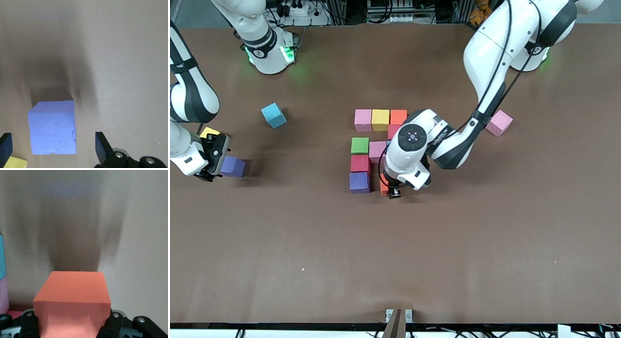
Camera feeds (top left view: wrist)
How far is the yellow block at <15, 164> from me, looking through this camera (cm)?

Its depth is about 23.0 cm.

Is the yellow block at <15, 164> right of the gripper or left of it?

The answer is left.

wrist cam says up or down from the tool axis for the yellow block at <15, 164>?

Should be down.

